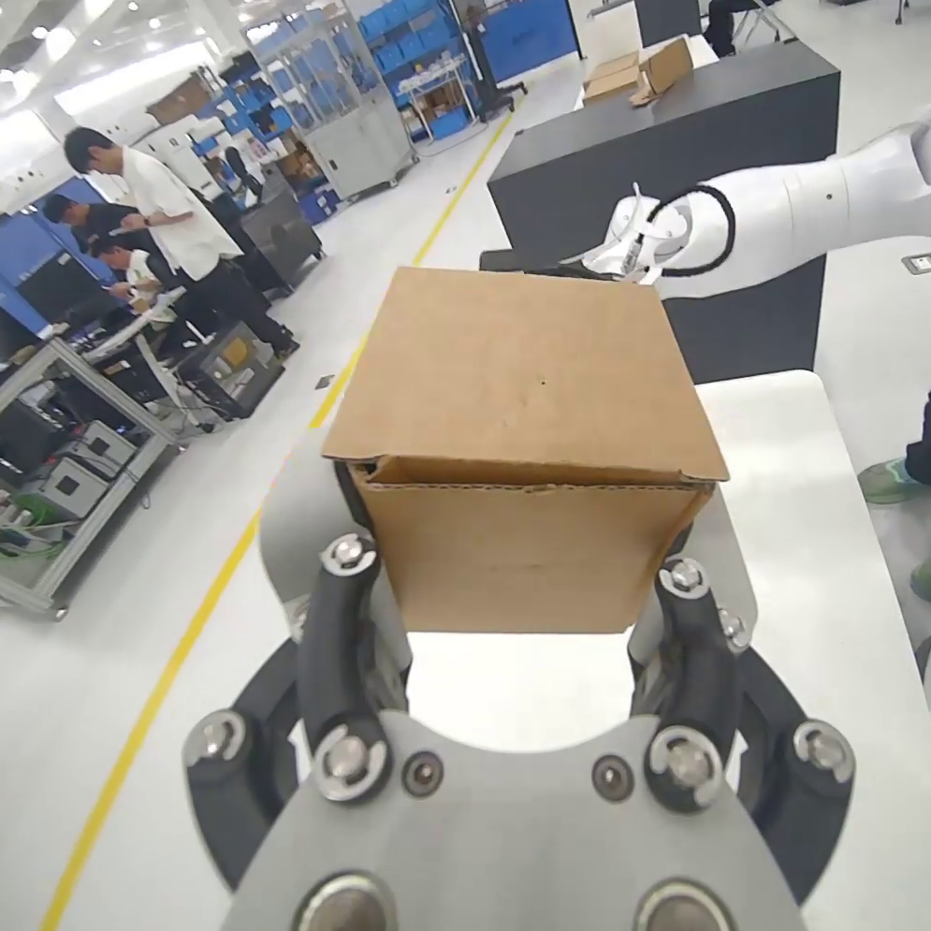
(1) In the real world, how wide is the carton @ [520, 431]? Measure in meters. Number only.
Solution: 0.080
